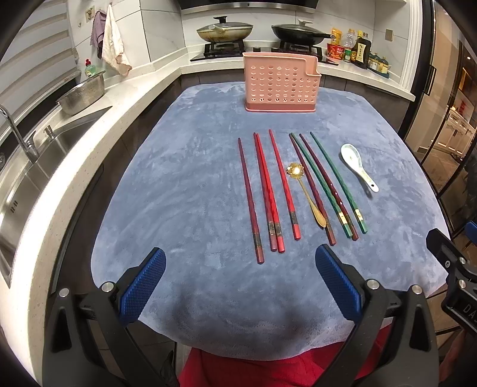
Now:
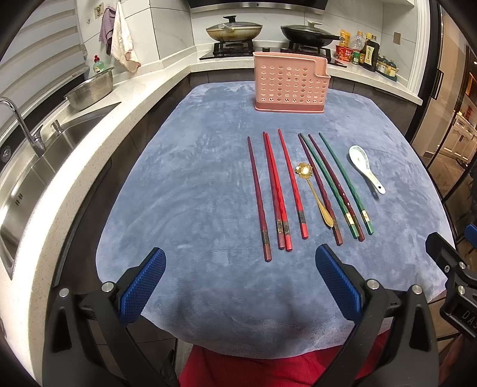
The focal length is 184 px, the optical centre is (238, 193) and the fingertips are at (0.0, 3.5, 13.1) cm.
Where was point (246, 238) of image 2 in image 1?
[238, 240]
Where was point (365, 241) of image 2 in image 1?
[359, 240]
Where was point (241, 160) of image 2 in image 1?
[232, 162]
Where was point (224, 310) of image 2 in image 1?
[218, 312]
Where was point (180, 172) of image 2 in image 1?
[172, 175]
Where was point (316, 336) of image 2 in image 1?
[311, 336]
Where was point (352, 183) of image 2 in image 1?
[344, 182]
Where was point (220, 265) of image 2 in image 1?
[213, 268]
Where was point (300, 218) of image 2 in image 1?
[292, 219]
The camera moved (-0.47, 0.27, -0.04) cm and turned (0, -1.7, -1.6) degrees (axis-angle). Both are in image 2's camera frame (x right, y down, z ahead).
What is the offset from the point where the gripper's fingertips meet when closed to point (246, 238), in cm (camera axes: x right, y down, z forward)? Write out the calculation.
Same point in image 1: (238, 240)
Lens distortion: small
Without the rotation = (238, 240) rotated by (0, 1.7, 1.6) degrees = (242, 240)
Shift in x = 242 − 246 = -4 px, too small to triangulate
Estimated depth ≈ 22.8 cm
Right of the camera ≈ 0.9 cm
Down from the camera ≈ 5.7 cm
From the fingertips = (right, down, depth) − fingertips = (0.9, 5.7, 22.8) − (0.0, 3.5, 13.1) = (0.9, 2.2, 9.7) cm
Between the fingers? no
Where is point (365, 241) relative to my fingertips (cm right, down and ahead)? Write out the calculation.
Same point in image 1: (359, 240)
Lens distortion: too large to triangulate
Estimated depth ≈ 20.7 cm
Right of the camera ≈ 17.8 cm
Down from the camera ≈ 6.8 cm
From the fingertips = (right, down, depth) − fingertips = (17.8, 6.8, 20.7) − (0.0, 3.5, 13.1) = (17.8, 3.3, 7.6) cm
Between the fingers? no
